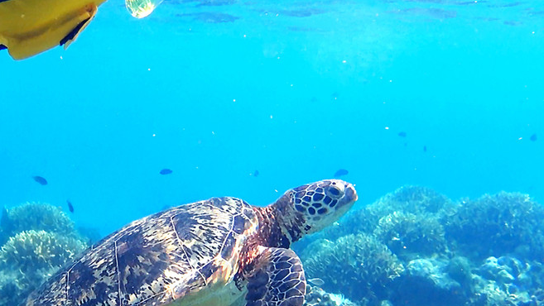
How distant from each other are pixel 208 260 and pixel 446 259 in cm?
924

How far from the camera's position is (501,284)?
462 inches

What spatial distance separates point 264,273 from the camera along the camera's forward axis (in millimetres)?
4975

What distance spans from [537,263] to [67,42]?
14.0 meters

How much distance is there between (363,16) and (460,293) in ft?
86.6

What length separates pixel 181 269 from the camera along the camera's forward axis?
449 centimetres

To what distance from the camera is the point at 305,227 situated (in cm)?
608

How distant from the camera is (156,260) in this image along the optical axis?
4.53m

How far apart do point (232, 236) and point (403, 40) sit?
146 feet

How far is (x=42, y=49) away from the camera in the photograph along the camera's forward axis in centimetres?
202

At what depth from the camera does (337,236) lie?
549 inches

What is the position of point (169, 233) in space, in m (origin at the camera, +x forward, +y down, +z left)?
(4.90, 0.81, 1.05)

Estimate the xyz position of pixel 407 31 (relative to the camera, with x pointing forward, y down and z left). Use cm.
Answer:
(4179, -884, -959)

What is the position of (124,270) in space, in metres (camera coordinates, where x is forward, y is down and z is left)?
(4.48, 1.11, 1.39)

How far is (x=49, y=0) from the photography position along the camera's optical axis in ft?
6.11

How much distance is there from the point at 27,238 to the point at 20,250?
27 centimetres

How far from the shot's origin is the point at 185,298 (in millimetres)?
4278
